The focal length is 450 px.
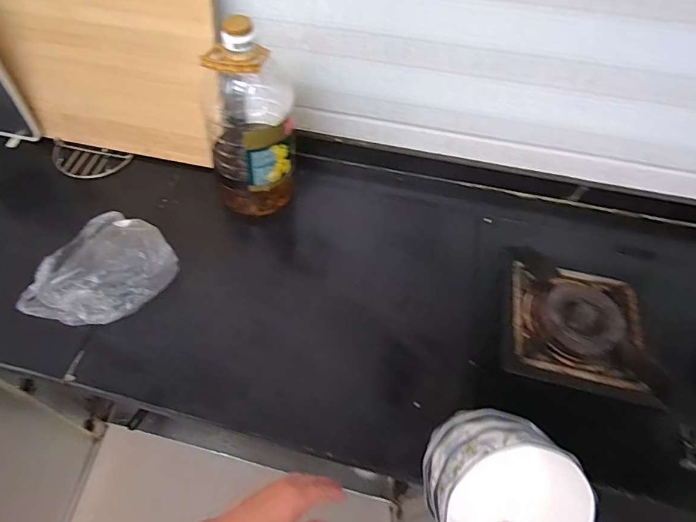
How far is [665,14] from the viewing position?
685 mm

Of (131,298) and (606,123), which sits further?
(606,123)

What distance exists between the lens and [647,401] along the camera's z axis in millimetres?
732

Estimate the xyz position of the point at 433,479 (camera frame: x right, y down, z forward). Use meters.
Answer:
(0.071, 0.188, 0.403)

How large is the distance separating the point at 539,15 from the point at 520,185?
342 mm

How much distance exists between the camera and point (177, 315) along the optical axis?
2.578 ft

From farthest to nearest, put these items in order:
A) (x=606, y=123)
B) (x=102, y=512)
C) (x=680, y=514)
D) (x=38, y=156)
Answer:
(x=102, y=512) > (x=38, y=156) > (x=606, y=123) > (x=680, y=514)

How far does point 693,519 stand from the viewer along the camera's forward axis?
2.072ft

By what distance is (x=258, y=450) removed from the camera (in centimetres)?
123.9

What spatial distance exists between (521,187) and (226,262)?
0.613 metres

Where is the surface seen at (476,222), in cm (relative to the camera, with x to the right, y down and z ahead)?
(24.7, -7.6, 91.4)

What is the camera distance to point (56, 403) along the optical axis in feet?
3.237

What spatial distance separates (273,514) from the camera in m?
0.444

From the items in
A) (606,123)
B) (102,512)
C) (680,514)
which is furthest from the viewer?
(102,512)

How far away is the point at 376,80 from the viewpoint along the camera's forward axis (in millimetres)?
808

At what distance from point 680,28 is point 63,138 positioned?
3.662 feet

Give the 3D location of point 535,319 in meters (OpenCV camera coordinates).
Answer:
(0.310, 0.097, 0.798)

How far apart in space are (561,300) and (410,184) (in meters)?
0.368

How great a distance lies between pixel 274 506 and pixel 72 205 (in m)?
0.756

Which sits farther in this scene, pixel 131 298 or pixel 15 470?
pixel 15 470

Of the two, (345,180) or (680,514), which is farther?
(345,180)

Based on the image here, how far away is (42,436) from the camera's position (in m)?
0.958

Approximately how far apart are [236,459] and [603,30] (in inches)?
48.96
